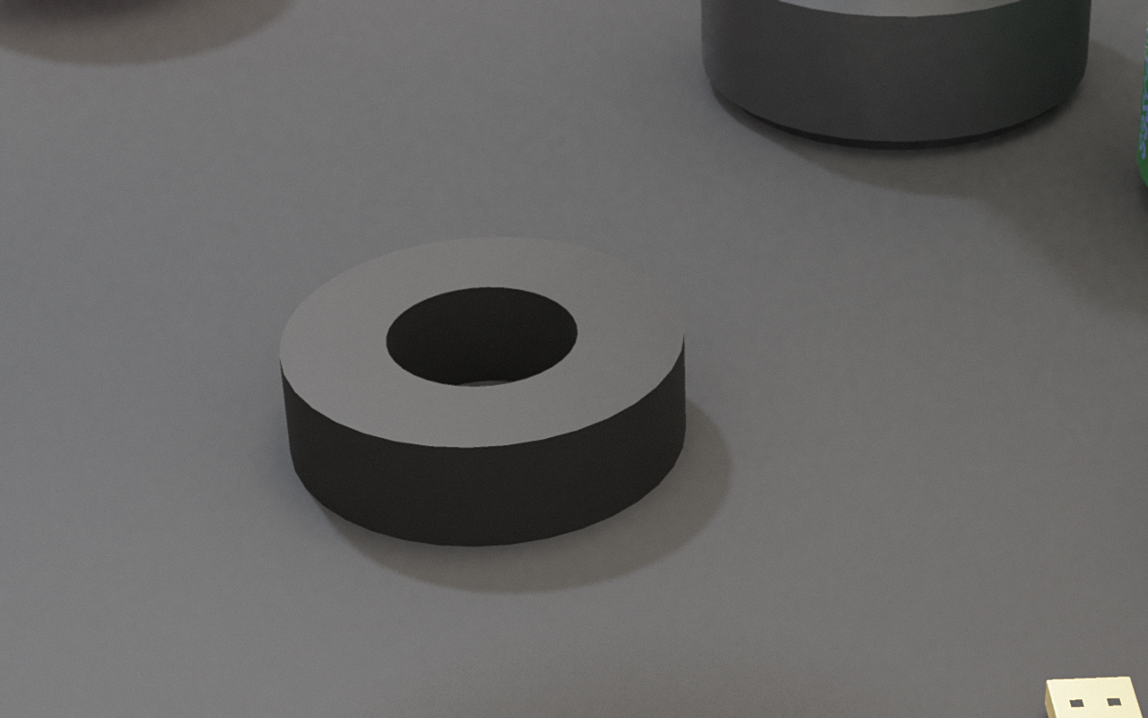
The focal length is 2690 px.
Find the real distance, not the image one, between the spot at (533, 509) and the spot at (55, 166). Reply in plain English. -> A string stretched from the spot at (533, 509) to the spot at (55, 166) would measure 16.9 centimeters.
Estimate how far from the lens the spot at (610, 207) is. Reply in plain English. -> The spot at (610, 207) lies at roughly 52.3 centimeters from the camera.
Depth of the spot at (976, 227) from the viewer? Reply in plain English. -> Looking through the camera, the spot at (976, 227) is about 51.0 centimeters away.
